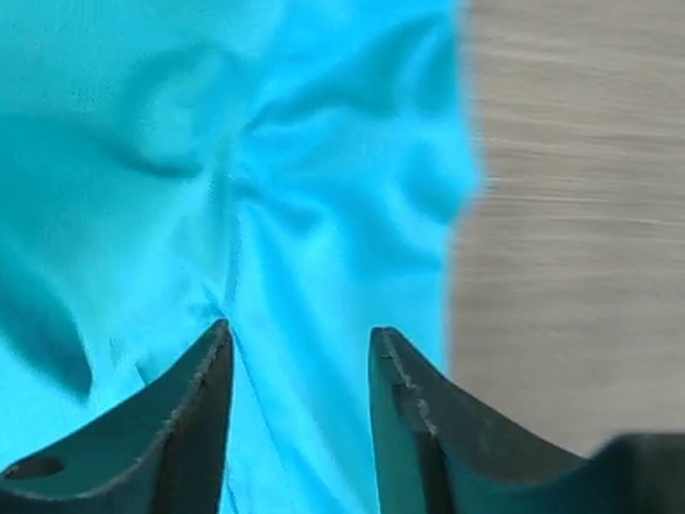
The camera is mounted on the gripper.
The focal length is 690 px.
> Need the farther of the spot at (x=288, y=84) and the spot at (x=553, y=359) from the camera.
the spot at (x=553, y=359)
> Which has the larger distance to the camera, the spot at (x=253, y=358) or the spot at (x=497, y=359)?
the spot at (x=497, y=359)
> Which is the far one, the spot at (x=616, y=382) or the spot at (x=241, y=448)?
the spot at (x=616, y=382)
> What's the depth to the spot at (x=318, y=431)?
about 11.0 inches
